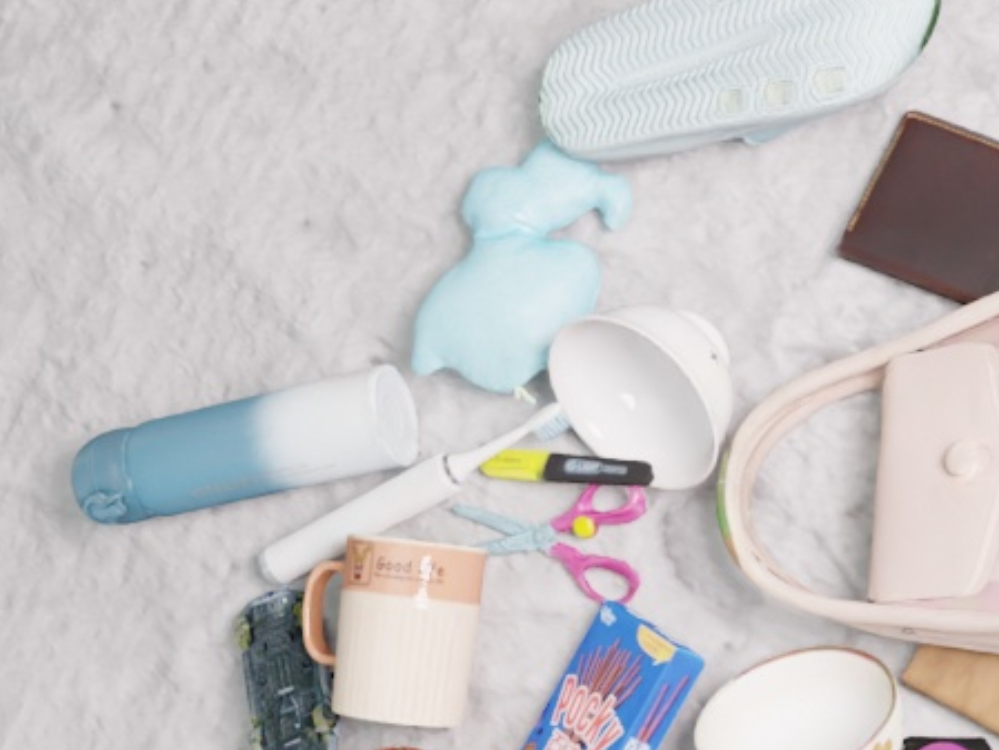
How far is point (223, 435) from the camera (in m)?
1.23
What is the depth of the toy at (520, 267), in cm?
122.5
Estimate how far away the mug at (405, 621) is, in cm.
120.8
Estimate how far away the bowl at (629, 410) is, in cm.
116.9
